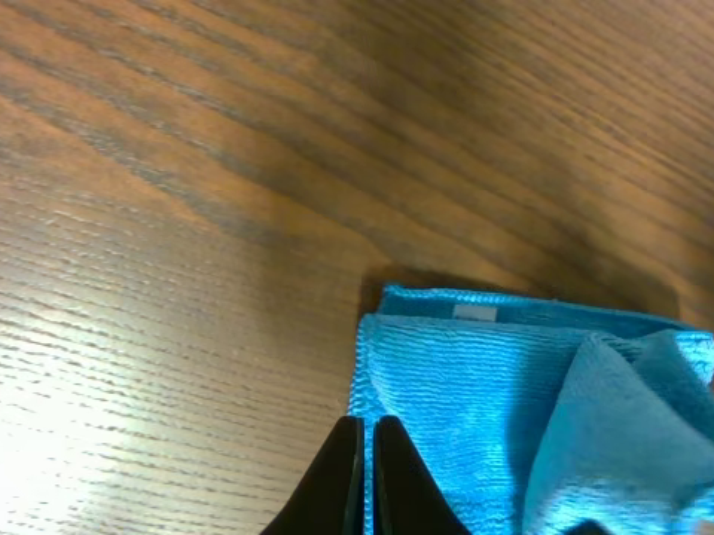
point (x=420, y=198) distance to camera (centimeters): 18.8
estimated 3D distance, point (x=647, y=113) to point (x=420, y=198) (centimeters): 11.8
point (x=180, y=247) distance from viewpoint (centimeters): 16.5
depth of point (x=155, y=345) (centimeters): 16.6
more remote of point (x=647, y=113) and point (x=533, y=344): point (x=647, y=113)
point (x=533, y=500) camera depth (centimeters): 16.6
